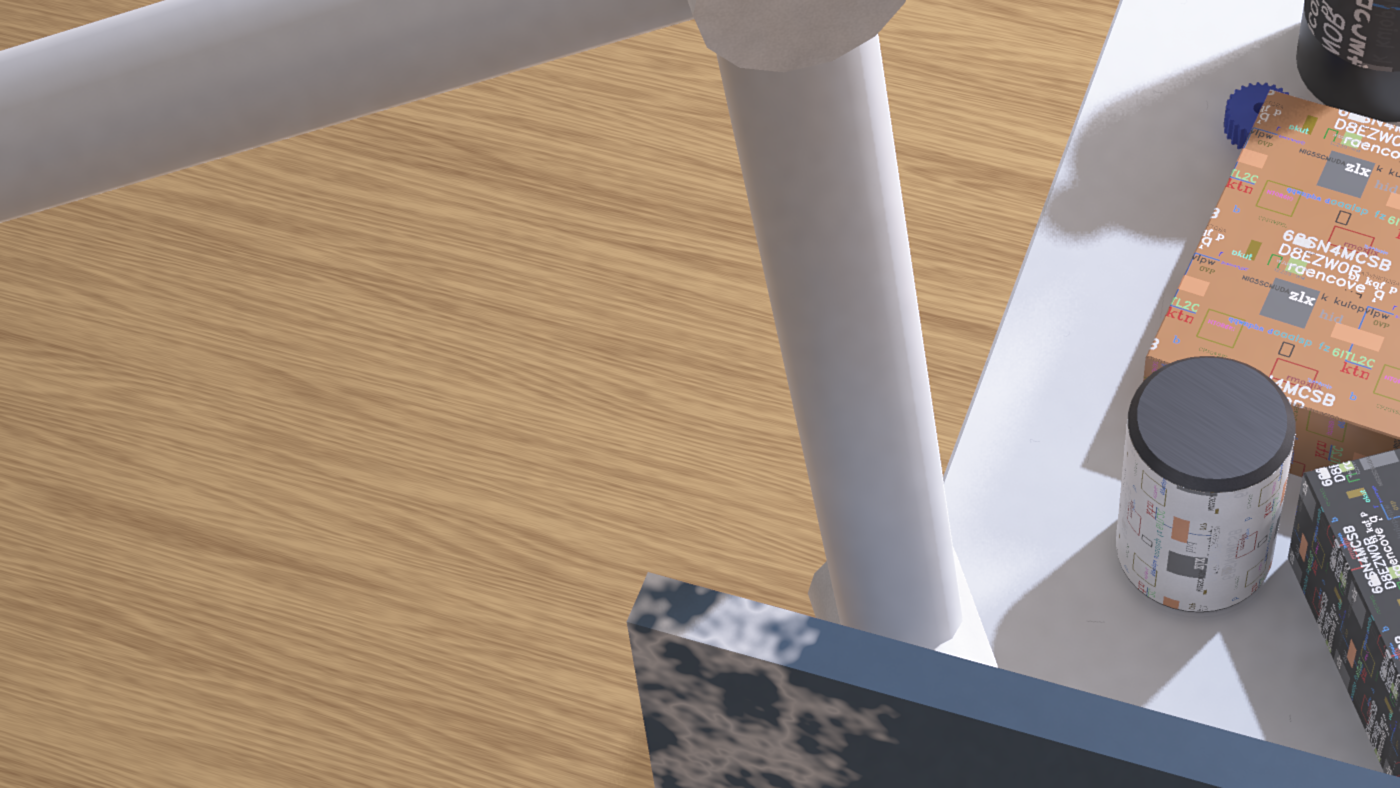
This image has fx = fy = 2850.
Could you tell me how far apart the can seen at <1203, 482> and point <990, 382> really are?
~0.6 ft.

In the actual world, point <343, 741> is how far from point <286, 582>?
~0.5 ft.

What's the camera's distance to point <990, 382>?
~4.7 ft.

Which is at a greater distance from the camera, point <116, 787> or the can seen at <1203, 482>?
Point <116, 787>.

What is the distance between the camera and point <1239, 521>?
~4.2 ft.

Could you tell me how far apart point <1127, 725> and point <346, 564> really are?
~4.4 ft.

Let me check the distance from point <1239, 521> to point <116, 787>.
~3.5 ft.

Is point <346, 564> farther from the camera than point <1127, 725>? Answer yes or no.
Yes.

